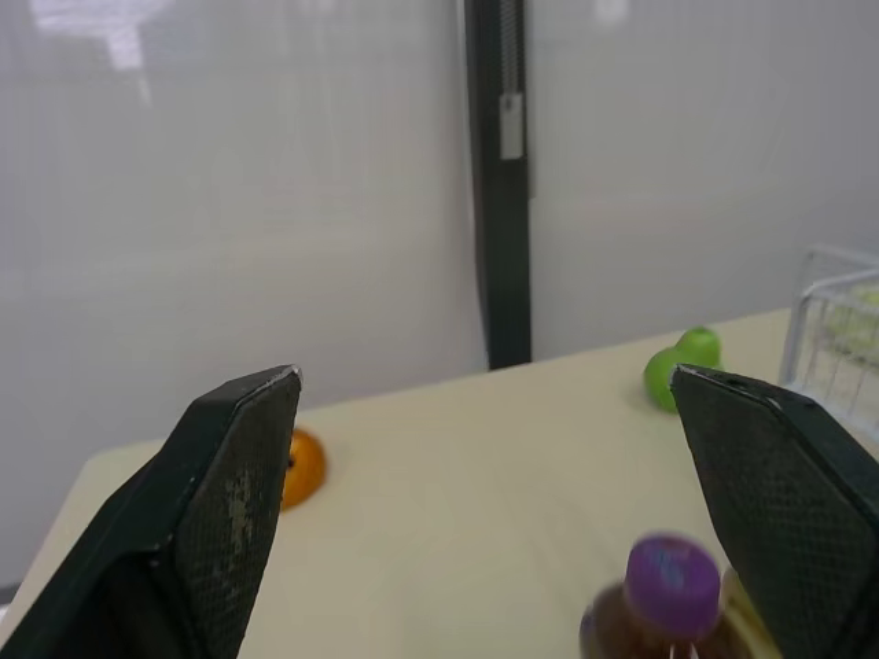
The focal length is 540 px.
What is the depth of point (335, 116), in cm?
63.0
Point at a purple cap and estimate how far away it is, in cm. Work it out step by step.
Position in the image: (673, 577)
Endpoints: (625, 584), (718, 589)
Apparent size = √((718 − 625)² + (589 − 584)²) = 93 px
Real size ≈ 2.9 cm
Distance = focal length × real size / apparent size = 540 × 2.9 / 93 = 16.8 cm
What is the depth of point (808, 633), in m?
0.067
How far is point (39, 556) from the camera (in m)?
0.430
